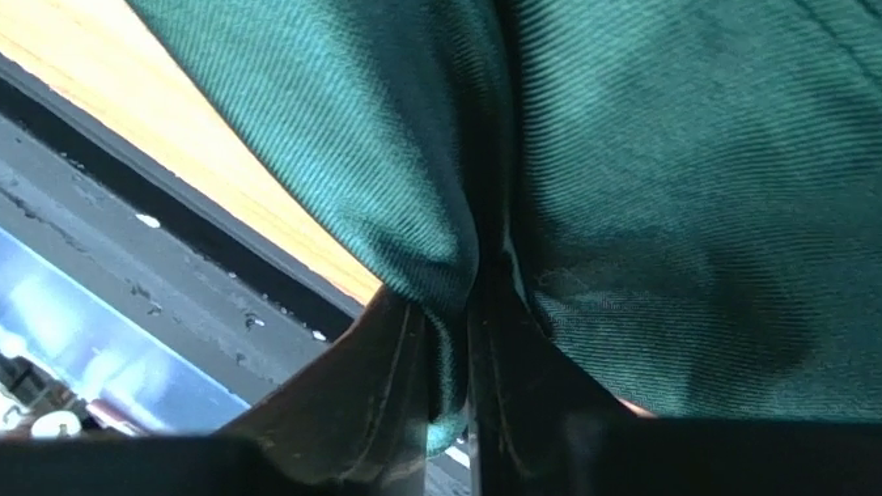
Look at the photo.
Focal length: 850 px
fingertip distance (the cloth seen at <572, 21>) (mm)	71
